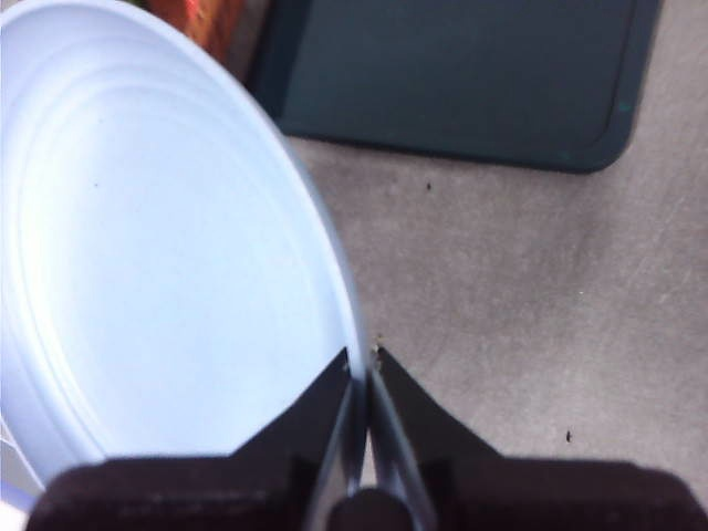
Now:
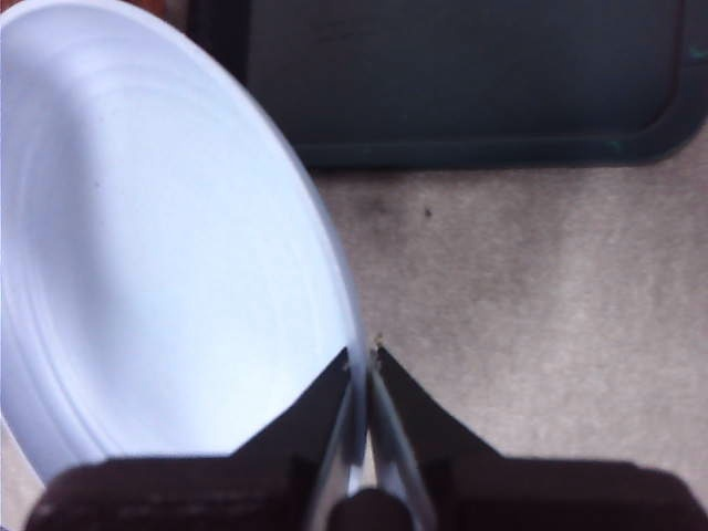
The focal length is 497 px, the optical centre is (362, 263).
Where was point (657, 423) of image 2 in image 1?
[565, 344]
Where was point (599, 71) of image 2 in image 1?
[561, 110]
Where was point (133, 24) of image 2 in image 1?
moved
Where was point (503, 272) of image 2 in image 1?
[476, 234]
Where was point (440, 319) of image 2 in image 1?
[425, 262]
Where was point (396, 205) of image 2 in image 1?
[406, 178]
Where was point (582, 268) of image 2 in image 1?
[530, 236]
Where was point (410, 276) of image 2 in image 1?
[408, 229]
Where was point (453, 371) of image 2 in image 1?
[427, 300]
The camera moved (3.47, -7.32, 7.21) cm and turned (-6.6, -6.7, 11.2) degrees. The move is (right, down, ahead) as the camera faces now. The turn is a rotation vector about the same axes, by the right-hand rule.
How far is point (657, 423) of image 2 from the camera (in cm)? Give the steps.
Same point in image 1: (565, 344)
Lens distortion: small
Without the rotation = (565, 344) rotated by (6.6, 6.7, -11.2) degrees = (641, 241)
Shift in y = 241 - 423 = -182 px
Pixels from centre = 241 - 263 = -22 px
Depth = (focal length × move down - pixels from centre × move ahead) / shift = (497 × (-7.32) - (-22) × 7.21) / (-182) = (-3638.04 - (-158.62)) / (-182) = -3479.42 / (-182) = 19.1 cm
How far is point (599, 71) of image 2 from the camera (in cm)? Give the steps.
Same point in image 1: (561, 110)
Lens distortion: small
Without the rotation = (561, 110) rotated by (6.6, 6.7, -11.2) degrees = (600, -12)
Shift in y = -12 - 71 = -83 px
Pixels from centre = -12 - 263 = -275 px
Depth = (focal length × move down - pixels from centre × move ahead) / shift = (497 × (-7.32) - (-275) × 7.21) / (-83) = (-3638.04 - (-1982.75)) / (-83) = -1655.29 / (-83) = 19.9 cm
